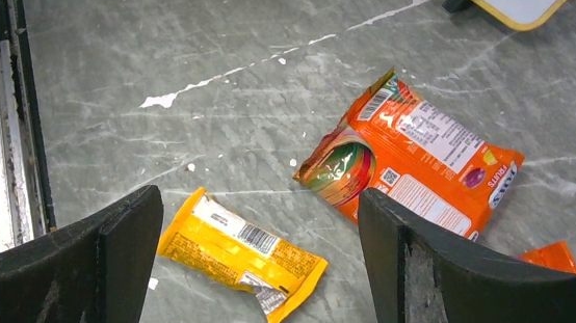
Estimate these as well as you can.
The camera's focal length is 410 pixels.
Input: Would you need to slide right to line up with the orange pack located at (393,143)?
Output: Yes.
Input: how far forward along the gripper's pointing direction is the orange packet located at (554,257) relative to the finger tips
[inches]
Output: About 2.0 inches.
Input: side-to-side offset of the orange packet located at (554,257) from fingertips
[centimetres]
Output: Right by 21.9 centimetres.
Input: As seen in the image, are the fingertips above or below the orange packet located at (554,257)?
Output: Above.
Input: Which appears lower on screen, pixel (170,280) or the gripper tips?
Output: Pixel (170,280).
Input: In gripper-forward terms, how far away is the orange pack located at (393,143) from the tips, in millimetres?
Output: About 133 millimetres.
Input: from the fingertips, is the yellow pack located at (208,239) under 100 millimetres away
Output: No.
